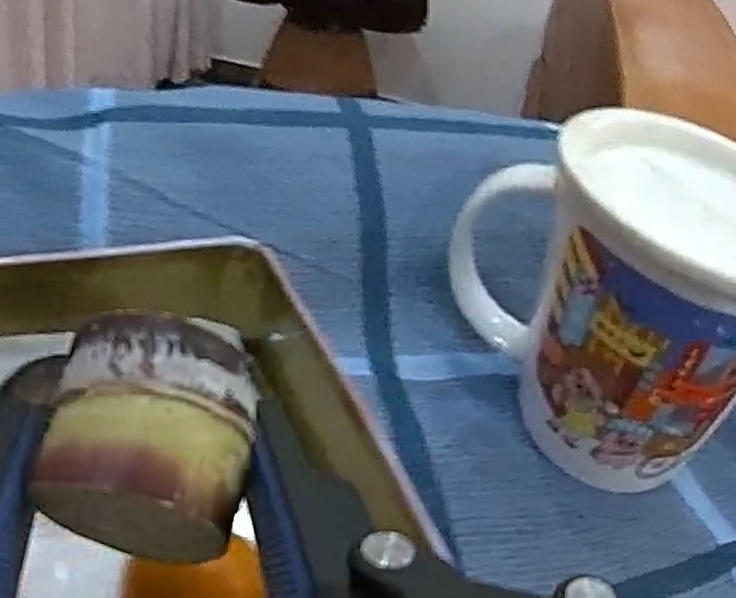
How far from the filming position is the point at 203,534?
3.89 inches

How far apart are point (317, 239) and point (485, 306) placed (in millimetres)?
68

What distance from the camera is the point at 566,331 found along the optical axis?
0.681 feet

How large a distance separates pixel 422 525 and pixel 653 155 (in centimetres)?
14.8

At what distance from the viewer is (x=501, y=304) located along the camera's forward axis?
27.3 centimetres

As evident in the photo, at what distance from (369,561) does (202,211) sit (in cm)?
19.0

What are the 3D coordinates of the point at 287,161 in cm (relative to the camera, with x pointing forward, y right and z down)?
(26.2, -3.0, -5.3)

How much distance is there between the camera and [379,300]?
0.26 metres

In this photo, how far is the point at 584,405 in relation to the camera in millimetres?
210

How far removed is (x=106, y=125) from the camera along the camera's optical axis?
24.9cm

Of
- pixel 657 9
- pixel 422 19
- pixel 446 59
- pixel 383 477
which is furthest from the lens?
pixel 446 59

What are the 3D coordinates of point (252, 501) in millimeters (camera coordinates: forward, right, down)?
(105, -17, 32)

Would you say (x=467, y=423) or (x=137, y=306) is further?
(x=467, y=423)

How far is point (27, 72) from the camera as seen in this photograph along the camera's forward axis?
154.2 centimetres

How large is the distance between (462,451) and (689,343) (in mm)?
85

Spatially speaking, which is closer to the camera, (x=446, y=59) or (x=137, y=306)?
(x=137, y=306)

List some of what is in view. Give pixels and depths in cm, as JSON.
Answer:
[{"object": "lidded printed mug", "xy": [654, 318], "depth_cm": 17.8}]

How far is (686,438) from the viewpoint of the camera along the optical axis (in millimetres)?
205
